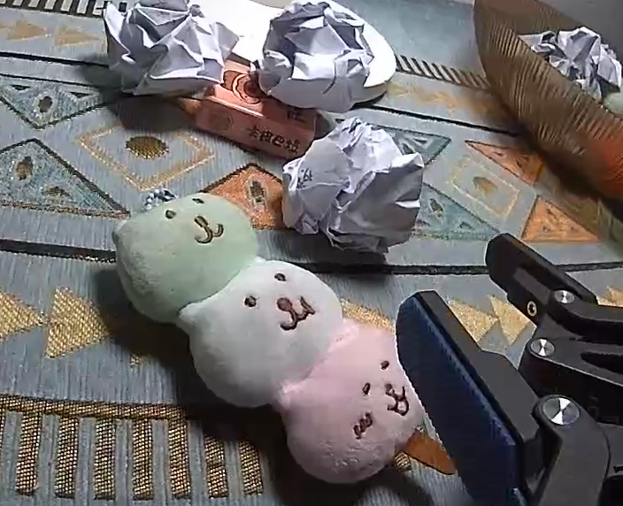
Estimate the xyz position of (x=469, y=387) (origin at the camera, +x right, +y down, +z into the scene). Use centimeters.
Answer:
(2.9, 2.5, 9.4)

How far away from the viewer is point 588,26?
546mm

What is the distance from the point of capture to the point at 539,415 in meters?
0.083

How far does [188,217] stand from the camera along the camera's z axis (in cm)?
16.6

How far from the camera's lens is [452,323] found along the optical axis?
0.109m

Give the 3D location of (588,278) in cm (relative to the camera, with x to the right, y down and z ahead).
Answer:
(16.7, 2.2, 29.7)

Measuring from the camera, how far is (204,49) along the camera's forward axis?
0.242 metres

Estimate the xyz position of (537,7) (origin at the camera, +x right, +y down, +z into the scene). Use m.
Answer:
(0.233, -0.221, 0.462)

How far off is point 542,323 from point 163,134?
18.2 cm

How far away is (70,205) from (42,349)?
64 millimetres

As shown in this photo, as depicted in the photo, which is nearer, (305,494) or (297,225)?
(305,494)

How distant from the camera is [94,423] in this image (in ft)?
0.470

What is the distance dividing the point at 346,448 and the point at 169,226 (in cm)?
8.5

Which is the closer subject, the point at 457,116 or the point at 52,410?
the point at 52,410

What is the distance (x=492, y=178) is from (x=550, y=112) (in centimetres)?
5.8

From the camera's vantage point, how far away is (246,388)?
0.152 meters

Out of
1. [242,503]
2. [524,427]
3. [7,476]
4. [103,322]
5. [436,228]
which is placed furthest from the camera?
[436,228]

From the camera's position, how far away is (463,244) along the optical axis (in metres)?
0.271

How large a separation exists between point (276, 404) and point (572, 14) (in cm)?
57.2

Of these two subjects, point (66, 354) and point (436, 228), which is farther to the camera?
point (436, 228)

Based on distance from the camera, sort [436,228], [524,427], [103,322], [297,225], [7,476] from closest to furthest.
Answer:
[524,427] → [7,476] → [103,322] → [297,225] → [436,228]

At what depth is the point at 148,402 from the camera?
0.156 meters
